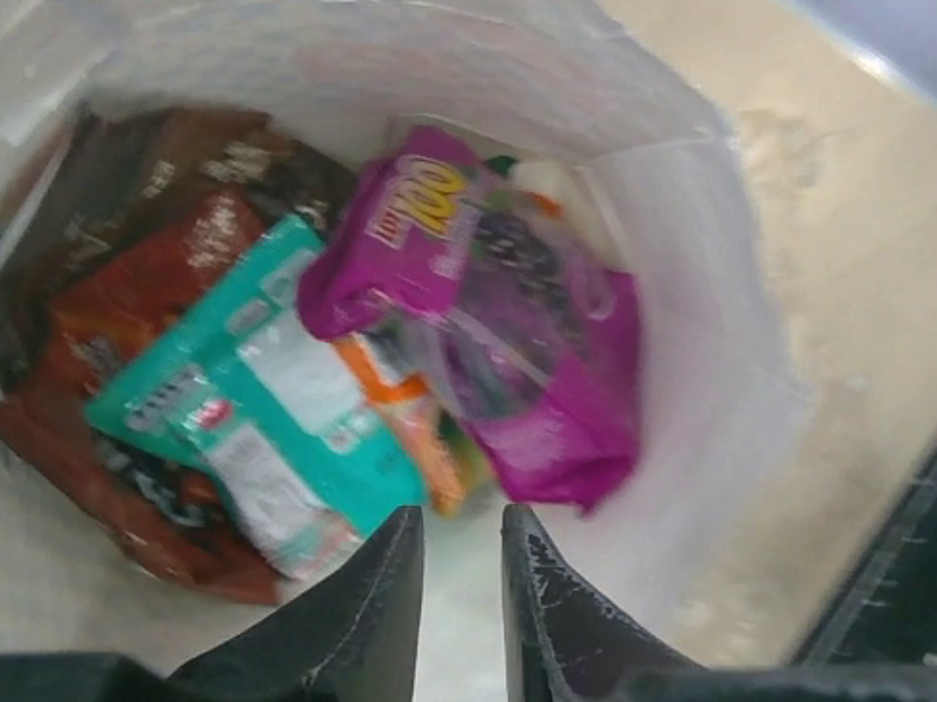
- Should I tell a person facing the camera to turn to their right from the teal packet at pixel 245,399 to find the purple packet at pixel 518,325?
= no
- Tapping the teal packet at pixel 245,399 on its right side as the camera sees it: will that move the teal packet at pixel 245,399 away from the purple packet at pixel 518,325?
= yes
